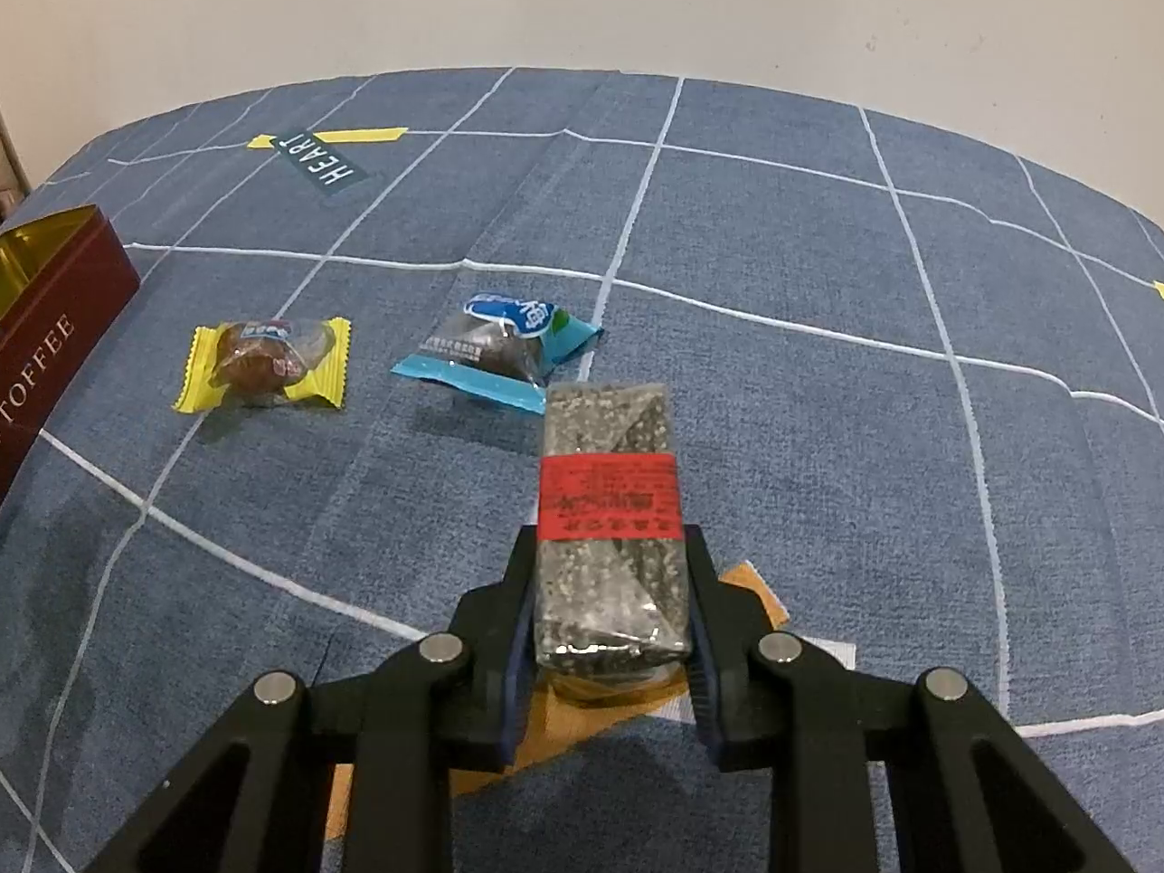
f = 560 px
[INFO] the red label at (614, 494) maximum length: 2.6 cm
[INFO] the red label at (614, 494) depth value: 10.2 cm
